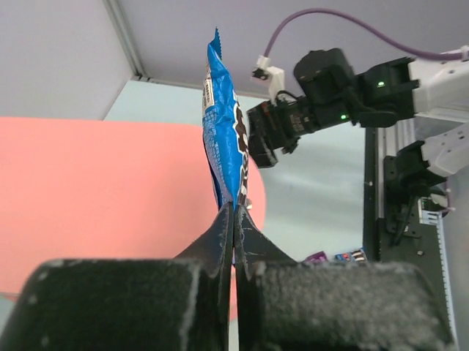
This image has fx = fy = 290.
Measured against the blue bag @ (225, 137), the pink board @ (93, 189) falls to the left in the image.
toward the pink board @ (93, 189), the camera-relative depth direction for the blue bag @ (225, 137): farther
